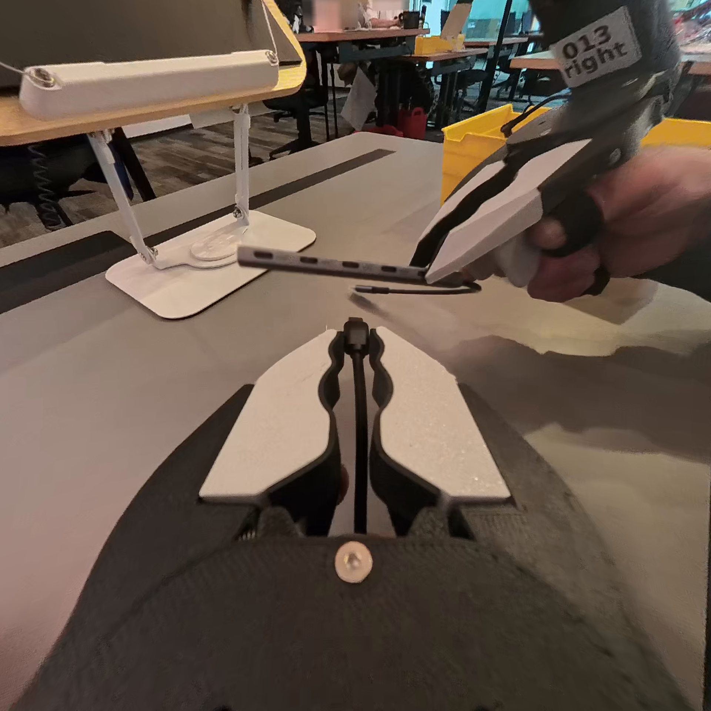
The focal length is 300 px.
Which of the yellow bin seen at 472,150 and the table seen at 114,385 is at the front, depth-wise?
The table.
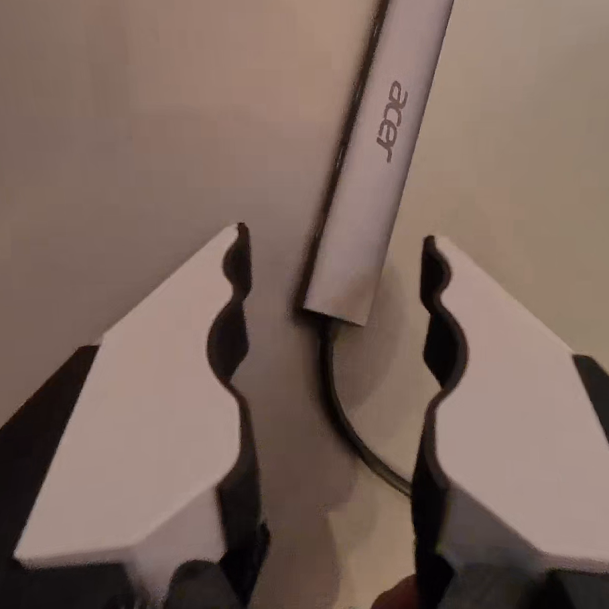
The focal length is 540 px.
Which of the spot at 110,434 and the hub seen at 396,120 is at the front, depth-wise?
The spot at 110,434.
